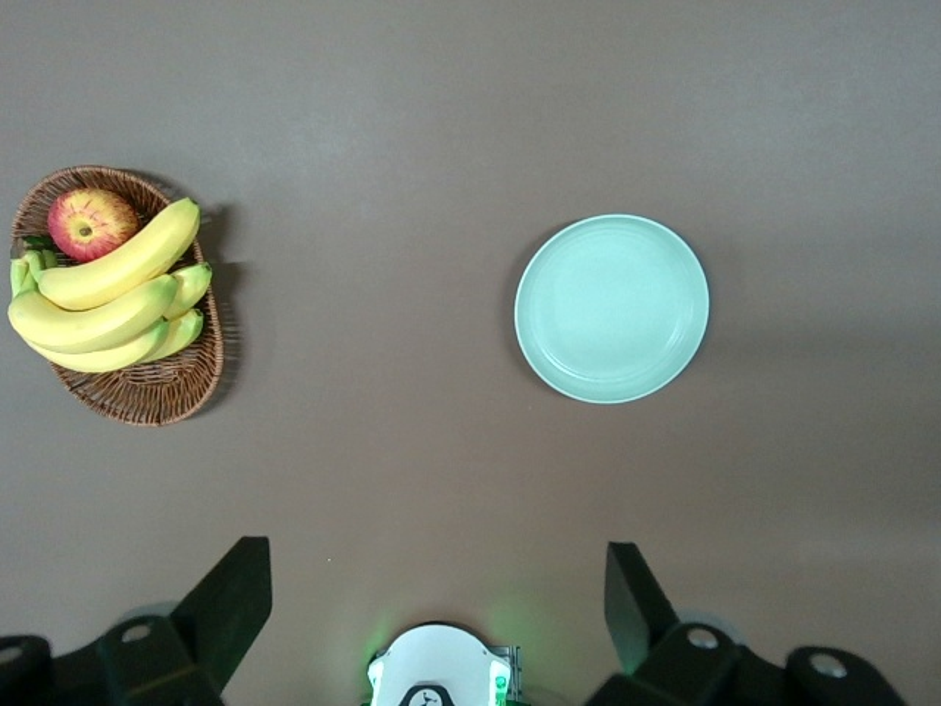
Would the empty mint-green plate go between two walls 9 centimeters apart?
nope
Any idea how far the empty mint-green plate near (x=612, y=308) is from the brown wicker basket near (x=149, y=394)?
around 53.2 centimeters
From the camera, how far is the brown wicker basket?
around 65.2 centimeters
